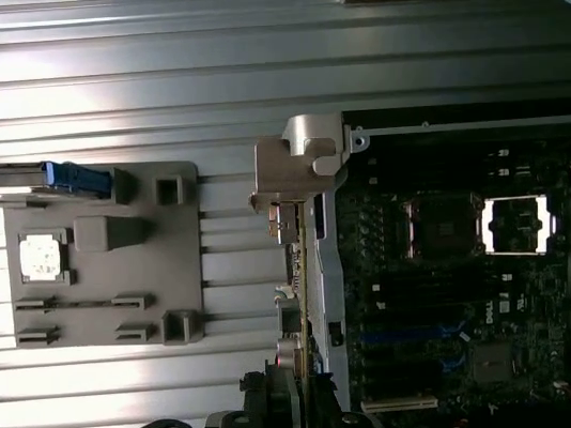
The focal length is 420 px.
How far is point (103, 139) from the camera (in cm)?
47.3
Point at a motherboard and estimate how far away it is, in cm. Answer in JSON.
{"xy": [451, 227], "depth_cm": 46.8}
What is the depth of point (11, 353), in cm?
49.7
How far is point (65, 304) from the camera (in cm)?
47.3
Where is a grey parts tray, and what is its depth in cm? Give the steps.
Location: (105, 272)
Endpoints: (9, 260), (199, 251)
Span in pixels = √((199 − 9)² + (260 − 251)²) = 190 px
Actual span ≈ 21.6 cm
Distance from the camera = focal length × actual span ÷ span in pixels = 420 × 21.6 ÷ 190 = 47.7 cm
